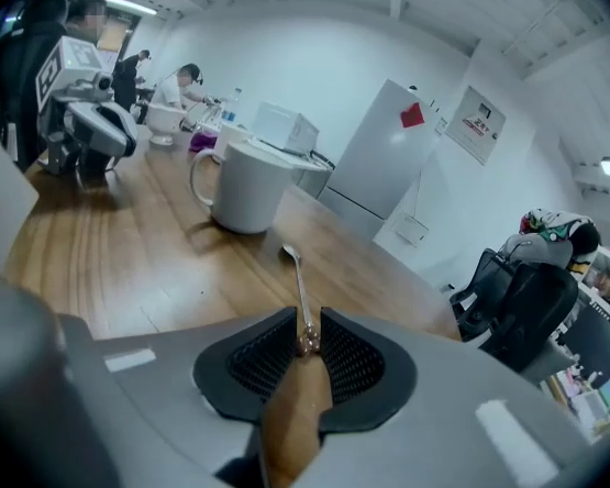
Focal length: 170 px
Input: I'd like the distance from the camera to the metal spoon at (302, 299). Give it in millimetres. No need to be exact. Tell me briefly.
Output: Approximately 159 mm.
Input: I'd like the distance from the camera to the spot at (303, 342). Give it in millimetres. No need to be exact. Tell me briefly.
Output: Approximately 131 mm.
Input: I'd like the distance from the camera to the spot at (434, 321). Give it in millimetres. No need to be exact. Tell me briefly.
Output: Approximately 223 mm.
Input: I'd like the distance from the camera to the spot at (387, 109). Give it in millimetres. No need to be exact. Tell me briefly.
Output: Approximately 733 mm.
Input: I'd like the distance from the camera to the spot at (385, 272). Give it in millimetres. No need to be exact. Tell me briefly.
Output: Approximately 285 mm.
